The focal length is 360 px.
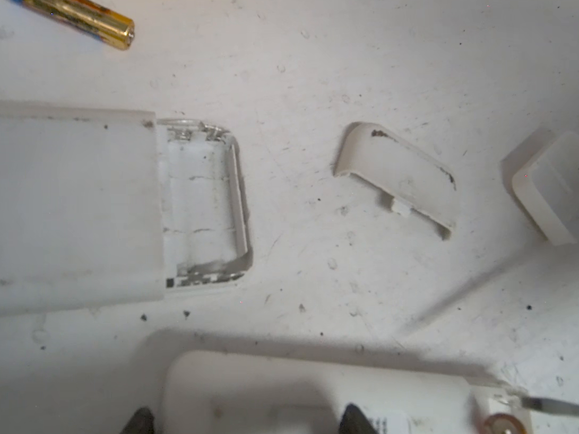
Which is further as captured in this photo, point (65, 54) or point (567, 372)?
point (567, 372)

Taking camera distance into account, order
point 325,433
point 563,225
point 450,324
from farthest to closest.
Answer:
1. point 563,225
2. point 450,324
3. point 325,433

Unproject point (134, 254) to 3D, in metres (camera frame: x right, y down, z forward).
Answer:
(-0.042, 0.010, 0.092)

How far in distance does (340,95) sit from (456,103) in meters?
0.07

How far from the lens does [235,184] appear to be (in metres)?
0.12

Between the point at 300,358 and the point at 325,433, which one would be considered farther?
the point at 300,358

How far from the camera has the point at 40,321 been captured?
92 millimetres

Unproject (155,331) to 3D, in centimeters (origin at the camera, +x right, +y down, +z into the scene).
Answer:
(-4.1, 3.2, 10.3)

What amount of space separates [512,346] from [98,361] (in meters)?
0.15

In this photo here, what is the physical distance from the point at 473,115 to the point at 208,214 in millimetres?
146

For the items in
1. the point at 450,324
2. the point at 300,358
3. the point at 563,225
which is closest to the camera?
the point at 300,358

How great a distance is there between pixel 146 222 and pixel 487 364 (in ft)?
0.45

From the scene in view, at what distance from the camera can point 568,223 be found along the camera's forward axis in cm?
19.4

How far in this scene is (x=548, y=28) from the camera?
250 mm

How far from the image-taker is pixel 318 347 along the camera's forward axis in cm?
12.2

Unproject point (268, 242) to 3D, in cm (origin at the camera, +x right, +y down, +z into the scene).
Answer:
(-0.8, 0.8, 12.5)

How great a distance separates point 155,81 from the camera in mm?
126

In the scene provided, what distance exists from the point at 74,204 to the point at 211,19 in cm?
9.4

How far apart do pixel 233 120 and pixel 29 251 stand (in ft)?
0.26

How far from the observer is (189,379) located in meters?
0.09

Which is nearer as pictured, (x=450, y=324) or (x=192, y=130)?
(x=192, y=130)

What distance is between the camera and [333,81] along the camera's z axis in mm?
160

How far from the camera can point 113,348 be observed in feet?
0.32
